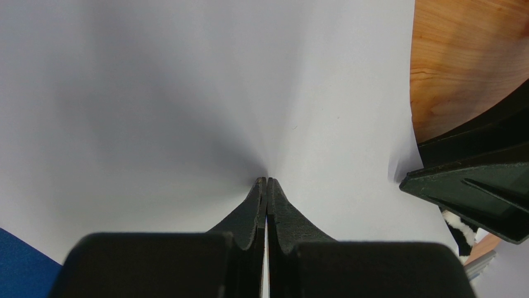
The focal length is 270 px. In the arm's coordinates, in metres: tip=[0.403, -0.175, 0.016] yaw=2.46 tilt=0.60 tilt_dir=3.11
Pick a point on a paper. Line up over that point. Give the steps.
Paper: pixel (270, 127)
Where the gripper would land: (263, 182)
Error right in the image ≈ 0.004 m
Error up in the image ≈ 0.033 m
Image right, in the arm's axes = (cos(yaw), sin(yaw)) = (cos(2.46), sin(2.46)) = (-0.777, 0.630)
Image up, in the arm's axes = (-sin(yaw), cos(yaw)) = (-0.630, -0.777)
Move = error right * image right + error up * image up = 0.004 * (-0.777, 0.630) + 0.033 * (-0.630, -0.777) = (-0.024, -0.023) m
Goal = tip + move = (0.403, -0.175) + (-0.024, -0.023) = (0.379, -0.198) m
Distance to move = sqrt((-0.024)^2 + (-0.023)^2) = 0.033 m
Lined up before the move (within 0.02 m)? 0.033 >= 0.02, so no
